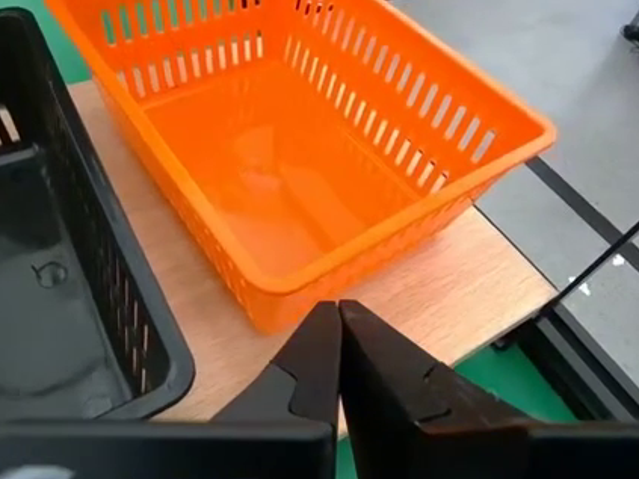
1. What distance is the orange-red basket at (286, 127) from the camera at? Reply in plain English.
Roughly 227 mm from the viewpoint.
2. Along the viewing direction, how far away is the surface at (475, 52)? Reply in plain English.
1856 mm from the camera.
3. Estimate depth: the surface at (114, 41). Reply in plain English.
About 200 mm from the camera.
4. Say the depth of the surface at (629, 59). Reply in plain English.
It's roughly 1965 mm from the lens.
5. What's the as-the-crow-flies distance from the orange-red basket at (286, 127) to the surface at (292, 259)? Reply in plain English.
71 mm
